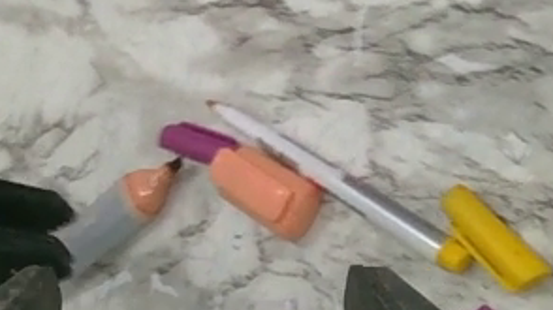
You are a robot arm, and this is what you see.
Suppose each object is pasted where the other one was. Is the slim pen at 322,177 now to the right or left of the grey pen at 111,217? Left
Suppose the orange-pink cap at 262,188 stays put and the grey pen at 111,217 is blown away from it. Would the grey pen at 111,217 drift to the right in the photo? No
